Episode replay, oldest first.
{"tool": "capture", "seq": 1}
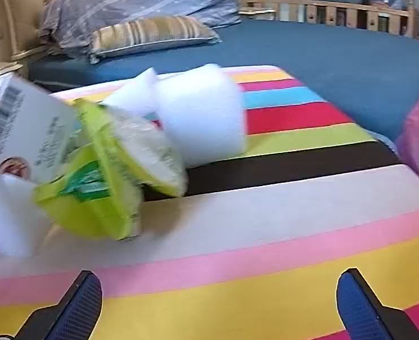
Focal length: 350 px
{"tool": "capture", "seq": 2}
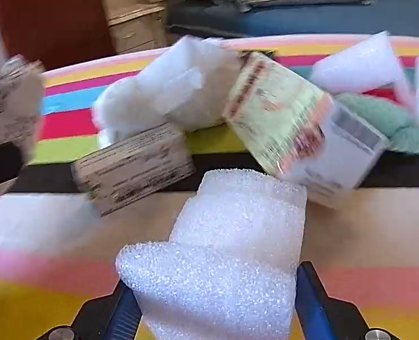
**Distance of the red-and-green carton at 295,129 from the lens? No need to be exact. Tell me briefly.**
0.16 m or so.

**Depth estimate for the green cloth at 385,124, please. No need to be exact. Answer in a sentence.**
The green cloth at 385,124 sits about 0.21 m away.

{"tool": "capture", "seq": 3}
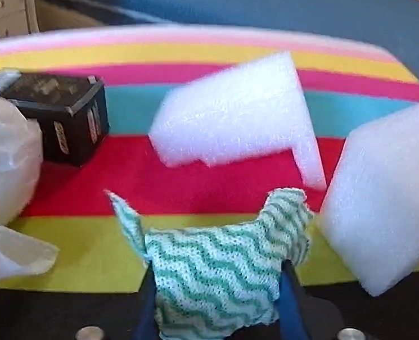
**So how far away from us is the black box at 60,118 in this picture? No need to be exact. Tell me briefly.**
Somewhere near 0.18 m.

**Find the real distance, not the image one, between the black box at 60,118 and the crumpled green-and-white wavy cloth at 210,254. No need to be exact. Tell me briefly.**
Roughly 0.12 m in a straight line.

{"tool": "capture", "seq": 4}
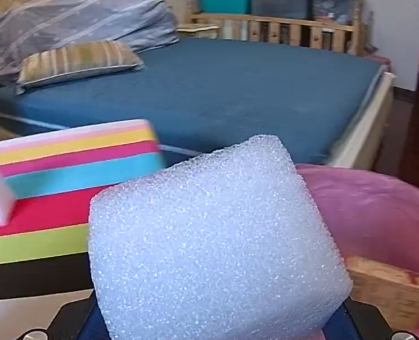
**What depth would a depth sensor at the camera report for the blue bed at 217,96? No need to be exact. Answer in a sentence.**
It's roughly 1.11 m from the lens.

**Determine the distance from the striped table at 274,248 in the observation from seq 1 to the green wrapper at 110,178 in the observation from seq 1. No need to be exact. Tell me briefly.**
Estimated: 0.10 m.

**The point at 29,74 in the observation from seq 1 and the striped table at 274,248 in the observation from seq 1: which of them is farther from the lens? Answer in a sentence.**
The point at 29,74 in the observation from seq 1 is more distant.

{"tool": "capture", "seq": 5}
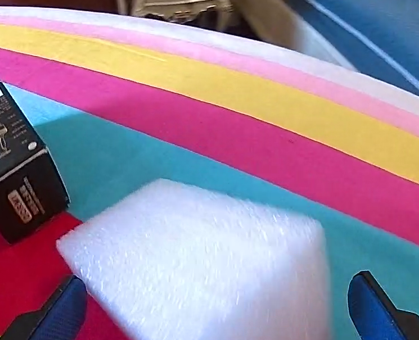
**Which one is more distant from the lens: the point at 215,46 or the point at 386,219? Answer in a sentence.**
The point at 215,46 sits farther back.

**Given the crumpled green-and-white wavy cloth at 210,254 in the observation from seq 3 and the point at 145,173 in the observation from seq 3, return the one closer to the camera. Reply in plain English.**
Looks like the crumpled green-and-white wavy cloth at 210,254 in the observation from seq 3.

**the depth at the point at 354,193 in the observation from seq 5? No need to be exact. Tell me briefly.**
Estimated at 0.17 m.

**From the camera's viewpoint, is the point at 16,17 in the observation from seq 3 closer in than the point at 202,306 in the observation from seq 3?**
No

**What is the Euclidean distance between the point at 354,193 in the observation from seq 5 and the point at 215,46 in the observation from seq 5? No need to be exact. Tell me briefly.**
Approximately 0.17 m.

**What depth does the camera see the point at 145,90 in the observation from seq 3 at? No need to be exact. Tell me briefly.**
Somewhere near 0.26 m.

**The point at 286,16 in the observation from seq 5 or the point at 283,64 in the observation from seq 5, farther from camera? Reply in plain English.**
The point at 286,16 in the observation from seq 5, by depth.

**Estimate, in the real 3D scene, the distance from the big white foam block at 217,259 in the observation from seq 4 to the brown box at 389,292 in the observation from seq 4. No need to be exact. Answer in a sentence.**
I get 0.29 m.

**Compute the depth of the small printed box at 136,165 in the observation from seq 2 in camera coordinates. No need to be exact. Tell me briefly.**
Depth: 0.22 m.

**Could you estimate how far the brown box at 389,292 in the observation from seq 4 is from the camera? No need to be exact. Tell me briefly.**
0.29 m.

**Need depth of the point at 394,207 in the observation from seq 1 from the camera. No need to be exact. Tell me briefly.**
Looks like 0.22 m.

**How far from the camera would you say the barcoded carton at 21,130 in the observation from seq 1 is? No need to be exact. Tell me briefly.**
Maybe 0.18 m.

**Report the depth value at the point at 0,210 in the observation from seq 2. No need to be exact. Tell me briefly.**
0.25 m or so.

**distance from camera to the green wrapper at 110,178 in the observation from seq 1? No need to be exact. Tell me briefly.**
0.18 m, roughly.

